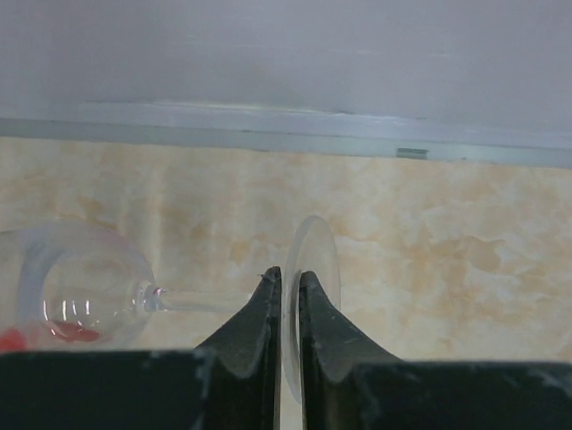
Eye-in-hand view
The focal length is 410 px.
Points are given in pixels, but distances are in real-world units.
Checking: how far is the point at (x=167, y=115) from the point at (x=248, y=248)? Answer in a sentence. They're about 143 mm apart.
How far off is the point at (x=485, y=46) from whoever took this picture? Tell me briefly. Around 255 mm.
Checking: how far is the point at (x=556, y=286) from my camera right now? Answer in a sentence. It's about 323 mm away.
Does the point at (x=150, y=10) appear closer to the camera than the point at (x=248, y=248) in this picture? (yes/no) Yes.
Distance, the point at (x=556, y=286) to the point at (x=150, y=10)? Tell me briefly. Looks like 360 mm.
